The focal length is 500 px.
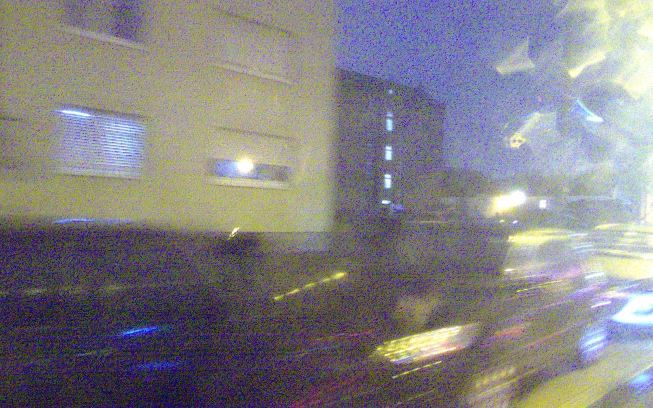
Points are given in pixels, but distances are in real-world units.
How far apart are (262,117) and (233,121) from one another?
2.81ft

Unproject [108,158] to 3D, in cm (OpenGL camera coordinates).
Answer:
(-472, 95, -1040)

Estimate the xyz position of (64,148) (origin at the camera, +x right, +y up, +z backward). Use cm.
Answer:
(-537, 110, -981)

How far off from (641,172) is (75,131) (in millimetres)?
33115

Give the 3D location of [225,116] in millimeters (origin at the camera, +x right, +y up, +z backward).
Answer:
(-2498, 2073, -12190)

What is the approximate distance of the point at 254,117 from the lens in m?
12.7

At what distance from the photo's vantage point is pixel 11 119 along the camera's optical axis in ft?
29.7

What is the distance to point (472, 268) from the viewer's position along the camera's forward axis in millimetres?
5477

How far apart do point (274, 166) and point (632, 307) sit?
344 inches

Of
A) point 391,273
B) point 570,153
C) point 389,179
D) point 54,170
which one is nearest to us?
point 391,273

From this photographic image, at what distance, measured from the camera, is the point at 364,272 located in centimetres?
458

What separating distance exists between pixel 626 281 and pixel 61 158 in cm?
992

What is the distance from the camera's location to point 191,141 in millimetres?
11572

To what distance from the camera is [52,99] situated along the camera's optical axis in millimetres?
9546

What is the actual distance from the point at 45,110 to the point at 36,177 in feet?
4.24

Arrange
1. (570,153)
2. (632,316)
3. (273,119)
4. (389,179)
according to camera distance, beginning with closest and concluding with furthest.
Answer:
(632,316) → (273,119) → (570,153) → (389,179)

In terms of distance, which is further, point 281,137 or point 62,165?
point 281,137

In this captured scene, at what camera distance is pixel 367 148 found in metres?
67.3

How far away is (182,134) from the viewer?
11.4 metres

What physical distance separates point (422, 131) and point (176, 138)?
216ft

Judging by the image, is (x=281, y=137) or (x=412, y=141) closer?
(x=281, y=137)

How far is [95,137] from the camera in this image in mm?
10228
